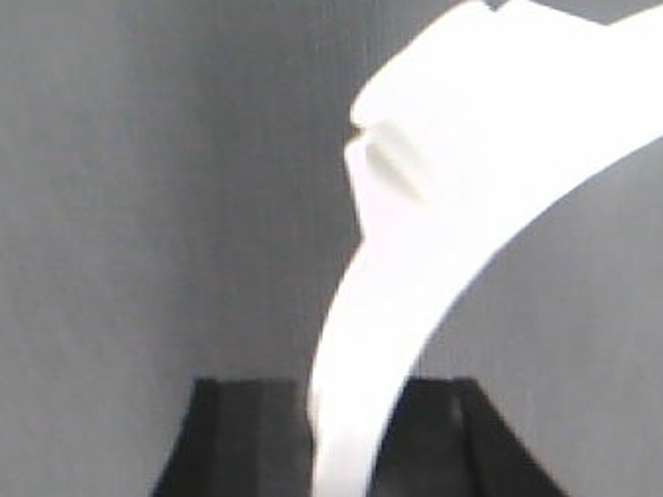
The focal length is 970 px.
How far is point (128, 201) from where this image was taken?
1.015 feet

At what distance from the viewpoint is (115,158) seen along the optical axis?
0.310 meters

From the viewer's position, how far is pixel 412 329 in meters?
0.093

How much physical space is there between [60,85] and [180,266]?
71mm

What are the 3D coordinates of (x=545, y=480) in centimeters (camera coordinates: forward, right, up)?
(9.6, 2.1, -2.2)

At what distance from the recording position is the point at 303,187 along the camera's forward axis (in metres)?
0.307

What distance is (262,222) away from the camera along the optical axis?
30.7 cm

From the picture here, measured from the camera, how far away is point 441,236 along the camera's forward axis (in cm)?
9.2

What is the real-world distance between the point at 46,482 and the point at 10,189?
3.62 inches

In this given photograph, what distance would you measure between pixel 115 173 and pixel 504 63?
230 millimetres

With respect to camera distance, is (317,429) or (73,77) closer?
(317,429)

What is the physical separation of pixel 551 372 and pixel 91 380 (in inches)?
5.57

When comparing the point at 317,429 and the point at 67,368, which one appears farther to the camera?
the point at 67,368

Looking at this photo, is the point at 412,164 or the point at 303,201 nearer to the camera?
the point at 412,164

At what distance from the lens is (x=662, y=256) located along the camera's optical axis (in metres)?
0.299

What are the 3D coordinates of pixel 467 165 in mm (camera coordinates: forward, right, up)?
(92, 13, 8)

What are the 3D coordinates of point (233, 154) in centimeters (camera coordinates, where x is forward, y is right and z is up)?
(30.9, -3.1, 3.0)

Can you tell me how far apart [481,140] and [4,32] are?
261 millimetres

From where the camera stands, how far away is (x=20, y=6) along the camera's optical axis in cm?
31.6

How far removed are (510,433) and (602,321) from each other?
0.666 ft

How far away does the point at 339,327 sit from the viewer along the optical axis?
0.099 meters
